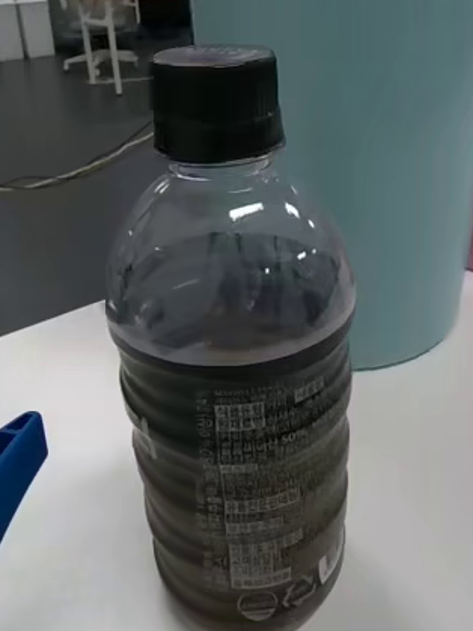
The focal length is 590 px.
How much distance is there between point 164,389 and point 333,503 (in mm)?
71

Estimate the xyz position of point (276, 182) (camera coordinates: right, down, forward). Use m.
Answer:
(0.010, -0.033, 0.144)

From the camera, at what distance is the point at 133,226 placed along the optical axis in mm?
147

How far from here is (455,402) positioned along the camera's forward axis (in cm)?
29.4

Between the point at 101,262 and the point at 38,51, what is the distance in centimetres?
452.2

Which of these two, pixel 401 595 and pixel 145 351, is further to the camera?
pixel 401 595

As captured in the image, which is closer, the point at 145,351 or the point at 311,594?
the point at 145,351

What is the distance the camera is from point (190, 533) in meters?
0.178

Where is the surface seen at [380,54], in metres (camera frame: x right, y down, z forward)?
(0.057, -0.103, 0.222)

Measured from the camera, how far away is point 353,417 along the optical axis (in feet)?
0.956

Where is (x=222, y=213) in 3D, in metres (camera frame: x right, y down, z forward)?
(-0.003, -0.024, 0.136)

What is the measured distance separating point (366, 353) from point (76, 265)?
6.593 ft

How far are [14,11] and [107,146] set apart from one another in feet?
10.523

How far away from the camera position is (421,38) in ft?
0.723

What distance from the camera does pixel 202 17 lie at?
10.09 inches

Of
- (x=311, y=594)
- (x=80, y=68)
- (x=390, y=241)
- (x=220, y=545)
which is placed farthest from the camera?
(x=80, y=68)

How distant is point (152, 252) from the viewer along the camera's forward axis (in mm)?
140

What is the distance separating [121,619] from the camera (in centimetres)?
21.6

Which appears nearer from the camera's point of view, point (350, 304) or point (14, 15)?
point (350, 304)

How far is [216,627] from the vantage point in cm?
20.2

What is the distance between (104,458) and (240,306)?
0.559 feet

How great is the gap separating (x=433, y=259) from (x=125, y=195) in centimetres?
258.7

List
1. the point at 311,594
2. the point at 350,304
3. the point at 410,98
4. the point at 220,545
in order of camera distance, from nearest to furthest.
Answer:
the point at 350,304
the point at 220,545
the point at 311,594
the point at 410,98
